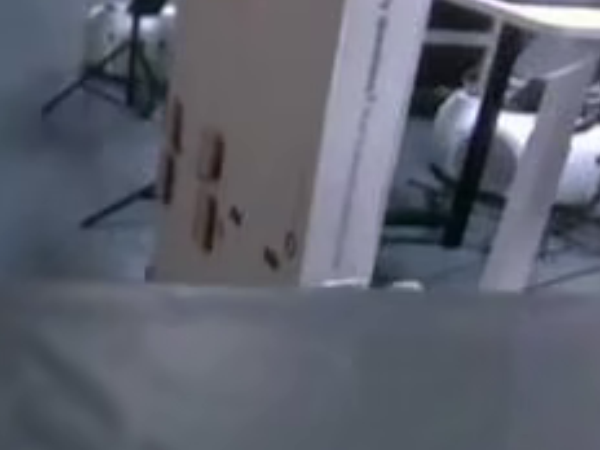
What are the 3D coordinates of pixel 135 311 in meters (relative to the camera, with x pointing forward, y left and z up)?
(0.407, 0.080, -0.042)

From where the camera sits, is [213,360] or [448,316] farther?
[448,316]

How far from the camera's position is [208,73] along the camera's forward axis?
1471mm

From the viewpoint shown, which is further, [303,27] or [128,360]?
[303,27]

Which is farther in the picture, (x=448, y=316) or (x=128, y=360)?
(x=448, y=316)

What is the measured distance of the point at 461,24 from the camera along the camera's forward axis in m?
3.97

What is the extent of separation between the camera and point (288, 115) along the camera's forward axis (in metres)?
1.19

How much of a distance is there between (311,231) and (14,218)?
55.89 inches

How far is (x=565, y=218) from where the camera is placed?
9.408 ft

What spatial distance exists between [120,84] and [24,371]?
11.137 ft

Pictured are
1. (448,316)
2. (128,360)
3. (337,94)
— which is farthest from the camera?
(337,94)

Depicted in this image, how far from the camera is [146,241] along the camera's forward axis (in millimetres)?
2316

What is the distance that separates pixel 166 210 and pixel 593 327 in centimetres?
133.3

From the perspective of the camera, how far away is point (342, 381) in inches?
15.29

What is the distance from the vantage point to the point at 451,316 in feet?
1.52

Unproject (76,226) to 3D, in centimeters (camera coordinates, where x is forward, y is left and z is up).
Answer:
(233.0, 62.5, 0.0)

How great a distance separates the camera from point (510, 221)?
1.58m

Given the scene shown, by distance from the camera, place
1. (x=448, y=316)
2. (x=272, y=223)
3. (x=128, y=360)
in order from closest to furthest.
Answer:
1. (x=128, y=360)
2. (x=448, y=316)
3. (x=272, y=223)

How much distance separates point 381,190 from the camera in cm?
117.1

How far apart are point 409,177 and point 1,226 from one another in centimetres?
145.4

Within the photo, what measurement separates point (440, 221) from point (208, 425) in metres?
2.28

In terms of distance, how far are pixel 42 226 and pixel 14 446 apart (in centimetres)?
208.2

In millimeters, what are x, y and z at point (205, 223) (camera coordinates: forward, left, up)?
(1520, 170, 2)
